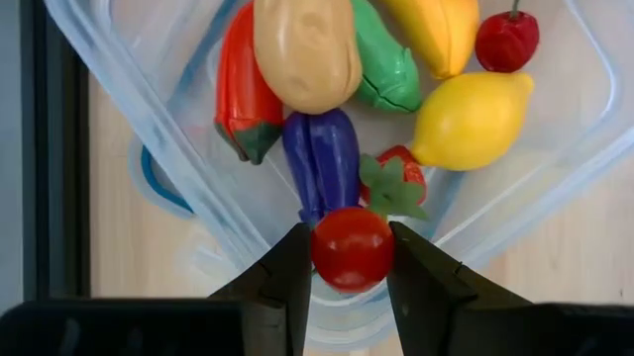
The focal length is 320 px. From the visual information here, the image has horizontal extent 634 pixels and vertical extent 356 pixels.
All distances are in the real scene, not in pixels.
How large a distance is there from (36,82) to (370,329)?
221 mm

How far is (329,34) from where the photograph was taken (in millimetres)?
114

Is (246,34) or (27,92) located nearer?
(246,34)

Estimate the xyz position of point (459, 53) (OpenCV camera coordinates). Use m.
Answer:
(0.063, -0.058, 0.144)

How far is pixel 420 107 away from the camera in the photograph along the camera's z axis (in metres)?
0.15

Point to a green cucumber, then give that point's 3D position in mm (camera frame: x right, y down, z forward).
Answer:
[385, 64], at (29, -51, 140)

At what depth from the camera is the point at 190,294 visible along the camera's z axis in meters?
0.18

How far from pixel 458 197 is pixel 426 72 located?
73 millimetres

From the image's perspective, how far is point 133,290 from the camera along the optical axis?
6.86 inches

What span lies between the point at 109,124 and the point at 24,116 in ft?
0.13

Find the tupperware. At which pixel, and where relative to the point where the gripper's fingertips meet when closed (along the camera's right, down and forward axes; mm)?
(149,113), offset (-99, -55, 57)

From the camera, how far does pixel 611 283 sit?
190mm

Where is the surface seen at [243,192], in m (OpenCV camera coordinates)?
(-0.041, 0.006, 0.173)

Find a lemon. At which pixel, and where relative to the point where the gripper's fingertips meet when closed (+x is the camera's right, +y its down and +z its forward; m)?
[471,118], offset (0.051, -0.045, 0.021)

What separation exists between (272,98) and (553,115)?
16.8 centimetres

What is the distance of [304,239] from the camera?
3.51 inches

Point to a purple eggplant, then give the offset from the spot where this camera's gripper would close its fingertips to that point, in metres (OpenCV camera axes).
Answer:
(322, 157), offset (-0.009, -0.029, 0.024)

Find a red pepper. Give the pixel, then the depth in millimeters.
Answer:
[238, 94], 131 millimeters

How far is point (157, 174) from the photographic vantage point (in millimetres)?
171

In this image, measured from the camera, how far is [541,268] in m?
0.19

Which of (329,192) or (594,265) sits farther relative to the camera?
(594,265)

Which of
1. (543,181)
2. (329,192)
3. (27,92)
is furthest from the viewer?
(543,181)
